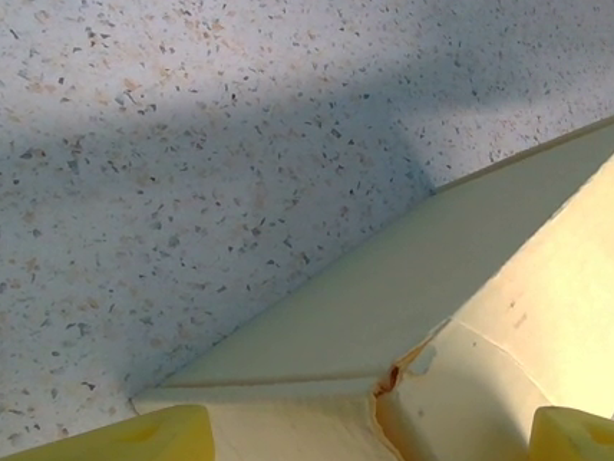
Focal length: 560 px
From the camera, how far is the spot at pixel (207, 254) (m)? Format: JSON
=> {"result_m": 0.183}
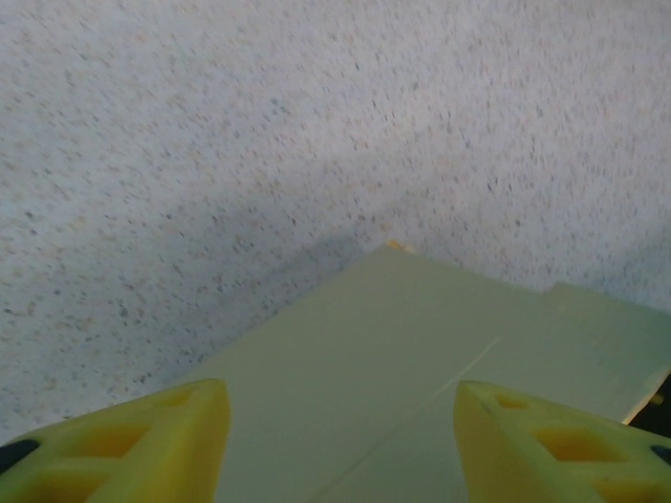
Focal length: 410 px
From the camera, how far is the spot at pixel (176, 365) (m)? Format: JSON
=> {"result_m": 0.226}
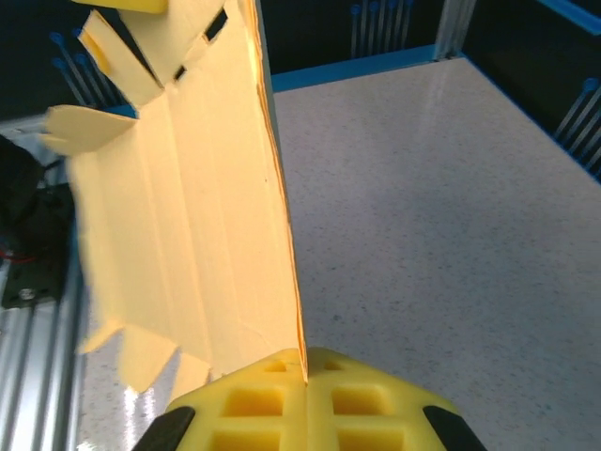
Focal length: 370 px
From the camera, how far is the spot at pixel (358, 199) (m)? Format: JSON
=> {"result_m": 0.523}
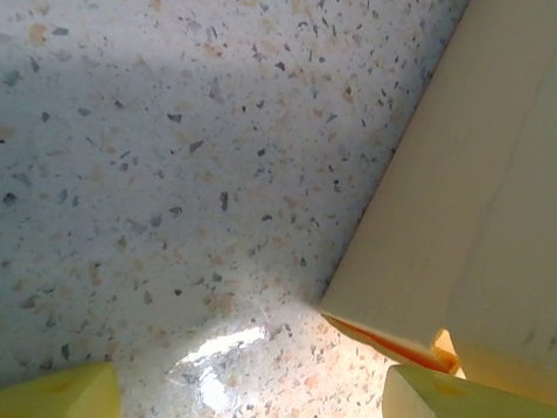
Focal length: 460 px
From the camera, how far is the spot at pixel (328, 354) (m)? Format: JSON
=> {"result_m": 0.128}
